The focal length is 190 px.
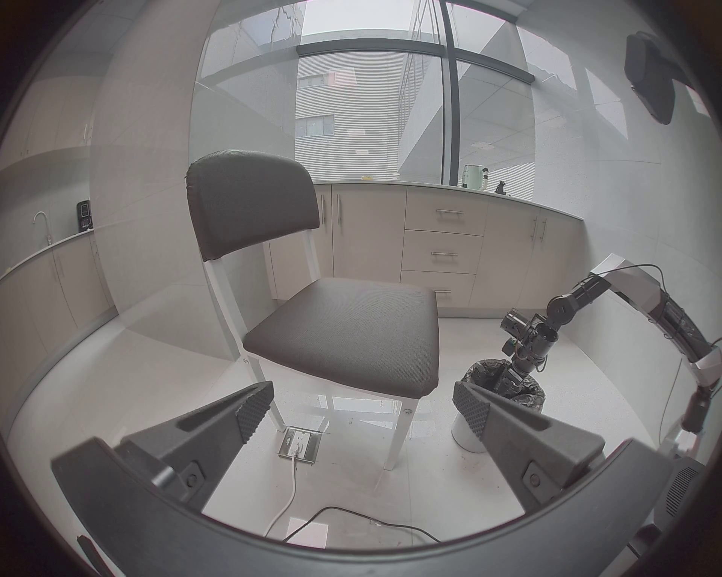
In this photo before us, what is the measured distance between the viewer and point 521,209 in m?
0.837

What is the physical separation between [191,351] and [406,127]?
1.970 metres

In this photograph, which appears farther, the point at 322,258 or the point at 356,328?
the point at 322,258

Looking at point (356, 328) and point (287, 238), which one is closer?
point (356, 328)

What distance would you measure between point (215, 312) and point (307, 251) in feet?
1.551

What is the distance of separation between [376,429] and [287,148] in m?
1.596

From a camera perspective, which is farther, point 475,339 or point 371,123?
point 371,123

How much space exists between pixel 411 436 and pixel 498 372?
357mm

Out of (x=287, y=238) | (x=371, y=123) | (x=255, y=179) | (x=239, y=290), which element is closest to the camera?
(x=255, y=179)

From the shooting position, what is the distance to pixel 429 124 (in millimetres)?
1024

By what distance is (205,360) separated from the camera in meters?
0.776

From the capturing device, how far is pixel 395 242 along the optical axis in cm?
99.2

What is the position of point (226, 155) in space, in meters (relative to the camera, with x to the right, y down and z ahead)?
(-0.234, -0.236, 0.258)

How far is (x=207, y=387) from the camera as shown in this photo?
0.645 metres

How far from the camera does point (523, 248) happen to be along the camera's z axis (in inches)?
36.58

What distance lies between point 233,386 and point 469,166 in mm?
1730

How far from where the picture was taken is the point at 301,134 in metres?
1.211

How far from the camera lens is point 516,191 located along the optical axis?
3.704ft

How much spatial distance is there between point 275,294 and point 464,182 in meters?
1.413

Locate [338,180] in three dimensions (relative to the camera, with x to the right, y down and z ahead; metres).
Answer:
(-0.107, -0.533, 0.875)

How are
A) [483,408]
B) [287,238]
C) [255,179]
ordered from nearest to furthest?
[483,408] < [255,179] < [287,238]

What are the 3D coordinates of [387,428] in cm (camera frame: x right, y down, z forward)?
(9.3, 47.5, 57.5)

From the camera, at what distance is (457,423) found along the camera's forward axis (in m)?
0.497
